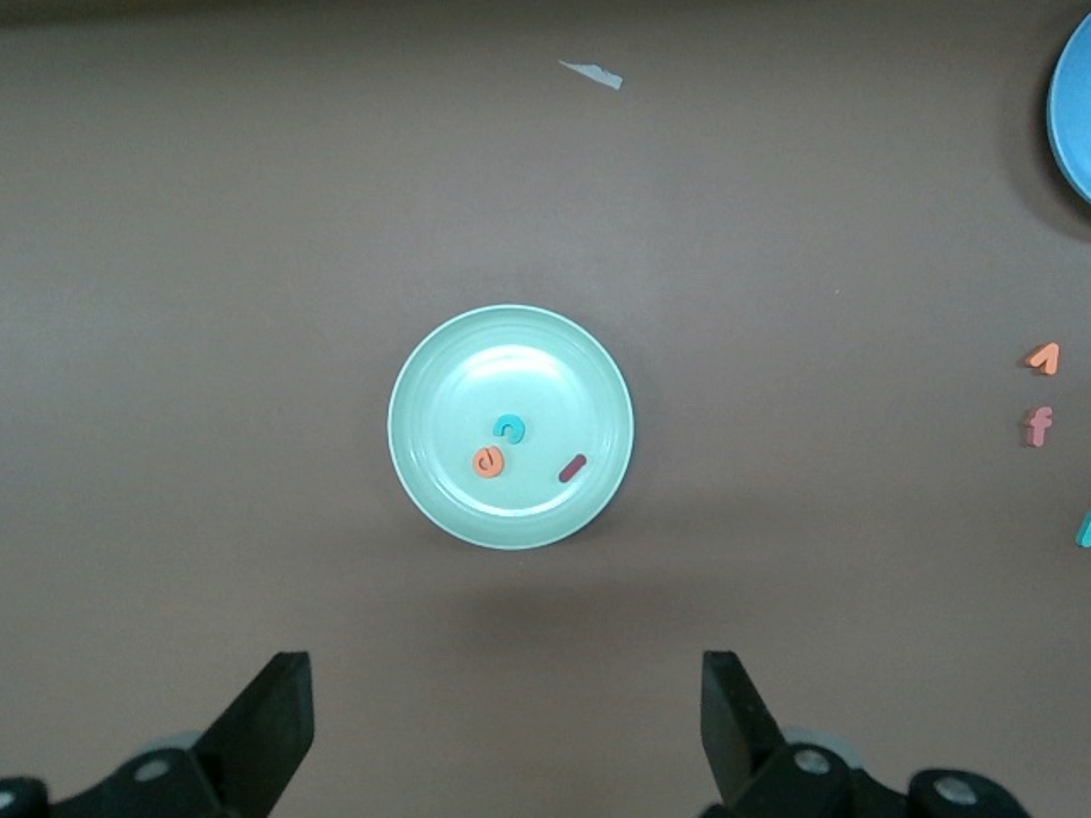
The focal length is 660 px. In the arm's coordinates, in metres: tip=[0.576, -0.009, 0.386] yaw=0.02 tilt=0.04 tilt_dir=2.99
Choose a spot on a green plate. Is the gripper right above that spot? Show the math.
Green plate: pixel (512, 358)
Where the gripper would land: (556, 453)
Error right in the image ≈ -0.034 m
Error up in the image ≈ 0.079 m
Image right, in the arm's axes = (cos(yaw), sin(yaw)) = (cos(0.02), sin(0.02)) = (1.000, 0.020)
Image up, in the arm's axes = (-sin(yaw), cos(yaw)) = (-0.020, 1.000)
Move = error right × image right + error up × image up = -0.034 × (1.000, 0.020) + 0.079 × (-0.020, 1.000) = (-0.036, 0.078) m
New position = tip + move = (0.576, -0.009) + (-0.036, 0.078) = (0.540, 0.069) m
Distance to move = √((-0.036)² + 0.078²) = 0.086 m
Lined up (within 0.02 m)? 0.086 ≥ 0.02, so no
